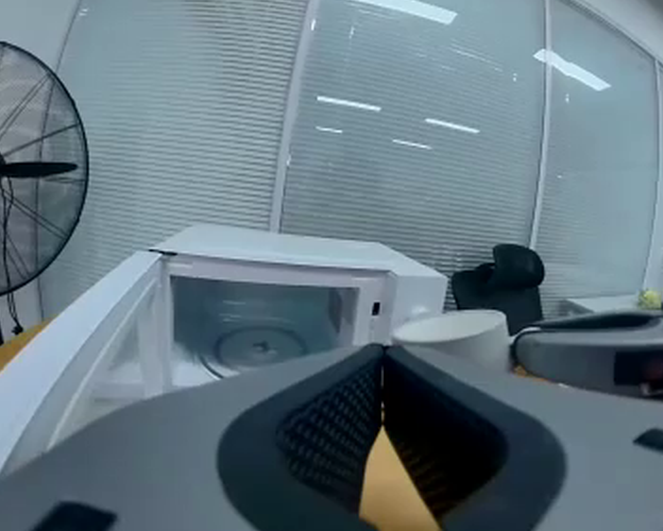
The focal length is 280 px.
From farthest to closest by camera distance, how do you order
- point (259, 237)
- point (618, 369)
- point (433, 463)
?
point (259, 237)
point (618, 369)
point (433, 463)

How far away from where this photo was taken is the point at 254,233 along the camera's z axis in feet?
2.008

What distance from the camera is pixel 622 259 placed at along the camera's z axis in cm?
115.8

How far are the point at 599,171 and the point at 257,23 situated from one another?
175.7 cm

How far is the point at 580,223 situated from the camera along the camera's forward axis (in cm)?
108.5

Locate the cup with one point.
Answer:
(450, 331)

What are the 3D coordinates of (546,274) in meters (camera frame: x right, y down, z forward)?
(1.007, 0.083, 1.133)

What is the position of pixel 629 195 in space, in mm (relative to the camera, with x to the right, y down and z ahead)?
(1691, -323, 1071)

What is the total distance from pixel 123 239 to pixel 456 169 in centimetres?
131.5

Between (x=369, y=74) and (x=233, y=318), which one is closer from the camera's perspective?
(x=233, y=318)

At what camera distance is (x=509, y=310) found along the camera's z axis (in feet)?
3.145

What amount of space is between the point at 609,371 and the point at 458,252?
104.3 centimetres

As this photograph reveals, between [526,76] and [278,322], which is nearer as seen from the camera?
[278,322]

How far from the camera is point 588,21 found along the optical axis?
0.821 metres

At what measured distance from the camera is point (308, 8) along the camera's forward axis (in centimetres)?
81.9

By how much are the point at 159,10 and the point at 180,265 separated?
1.166 metres

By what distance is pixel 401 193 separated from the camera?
1008 mm

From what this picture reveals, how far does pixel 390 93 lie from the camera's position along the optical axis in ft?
3.001
